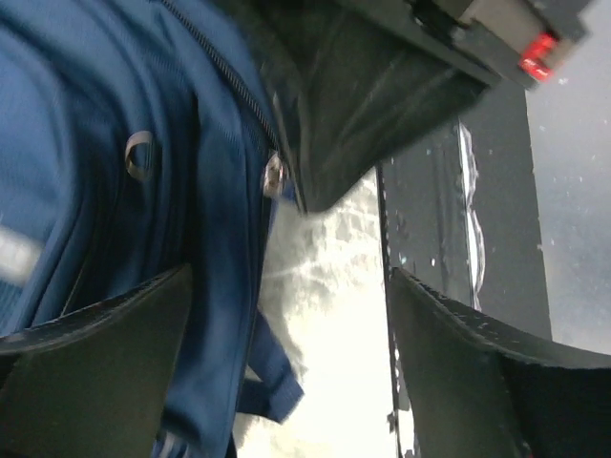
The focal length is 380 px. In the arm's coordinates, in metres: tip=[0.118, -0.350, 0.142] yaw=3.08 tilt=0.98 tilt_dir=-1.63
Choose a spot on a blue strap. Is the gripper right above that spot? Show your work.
Blue strap: at (270, 398)
Going straight down, the gripper lands at: (299, 271)
Error right in the image ≈ -0.020 m
Error up in the image ≈ -0.092 m
Image right, in the arm's axes = (cos(yaw), sin(yaw)) = (cos(3.08), sin(3.08)) = (-0.998, 0.062)
Image up, in the arm's axes = (-sin(yaw), cos(yaw)) = (-0.062, -0.998)
Move = error right × image right + error up × image up = -0.020 × (-0.998, 0.062) + (-0.092) × (-0.062, -0.998) = (0.026, 0.091) m
Target = tip + move = (0.118, -0.350) + (0.026, 0.091) = (0.144, -0.259) m
Length of the move = √(0.026² + 0.091²) = 0.095 m
Lined up (within 0.02 m)? 0.095 ≥ 0.02, so no
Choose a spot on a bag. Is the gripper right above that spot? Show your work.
Bag: at (138, 142)
Going straight down, the gripper lands at: (299, 271)
Error right in the image ≈ -0.058 m
Error up in the image ≈ 0.051 m
Image right, in the arm's axes = (cos(yaw), sin(yaw)) = (cos(3.08), sin(3.08)) = (-0.998, 0.062)
Image up, in the arm's axes = (-sin(yaw), cos(yaw)) = (-0.062, -0.998)
Move = error right × image right + error up × image up = -0.058 × (-0.998, 0.062) + 0.051 × (-0.062, -0.998) = (0.055, -0.054) m
Target = tip + move = (0.118, -0.350) + (0.055, -0.054) = (0.173, -0.404) m
Length of the move = √(0.055² + (-0.054)²) = 0.077 m
Lined up (within 0.02 m)? 0.077 ≥ 0.02, so no
